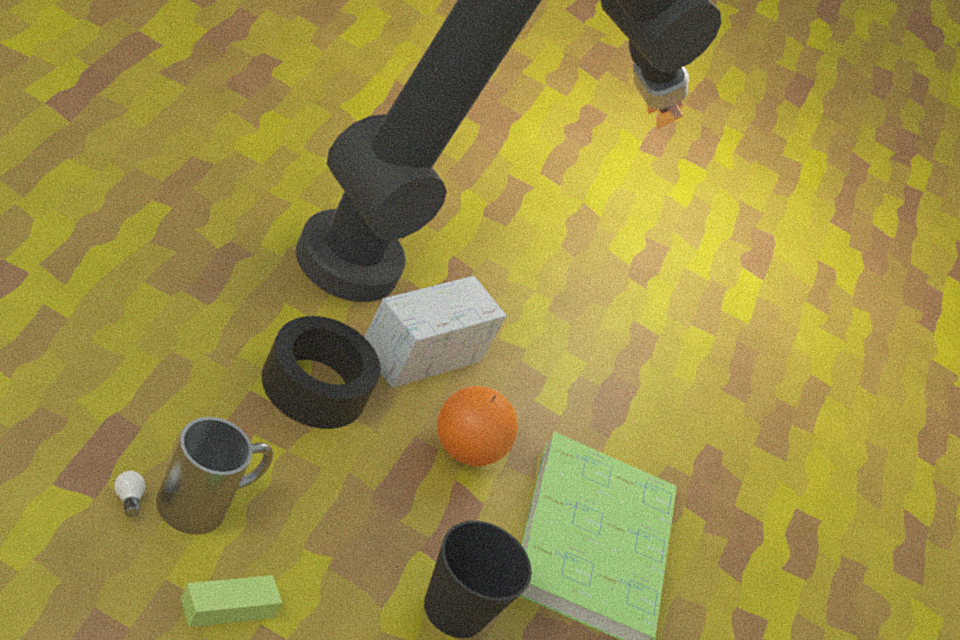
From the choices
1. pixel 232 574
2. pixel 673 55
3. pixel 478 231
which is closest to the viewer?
pixel 232 574

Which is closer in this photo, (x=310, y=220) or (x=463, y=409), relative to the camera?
(x=463, y=409)

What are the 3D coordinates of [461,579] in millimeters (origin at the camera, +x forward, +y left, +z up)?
(1556, 18, -252)

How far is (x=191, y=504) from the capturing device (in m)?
1.46

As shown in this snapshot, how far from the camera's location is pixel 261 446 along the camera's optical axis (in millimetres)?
1485

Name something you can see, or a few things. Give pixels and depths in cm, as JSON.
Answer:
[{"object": "box", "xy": [434, 330], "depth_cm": 169.5}, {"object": "block", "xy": [230, 600], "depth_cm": 142.0}]

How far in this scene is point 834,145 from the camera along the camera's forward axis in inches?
97.29

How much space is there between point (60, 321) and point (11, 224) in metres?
0.14

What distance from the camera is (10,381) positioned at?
1528mm

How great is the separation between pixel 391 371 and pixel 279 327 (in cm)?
13.0

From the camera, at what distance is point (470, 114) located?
2146 mm

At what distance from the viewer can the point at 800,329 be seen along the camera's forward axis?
209.1 centimetres

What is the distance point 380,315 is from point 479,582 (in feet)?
1.05

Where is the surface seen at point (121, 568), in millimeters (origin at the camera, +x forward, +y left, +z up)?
(1428, 320, -222)

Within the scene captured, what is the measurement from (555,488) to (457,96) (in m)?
0.42

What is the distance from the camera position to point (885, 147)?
2.53m

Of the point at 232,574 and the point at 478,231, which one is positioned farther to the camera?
the point at 478,231

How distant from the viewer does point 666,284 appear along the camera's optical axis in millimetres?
2047
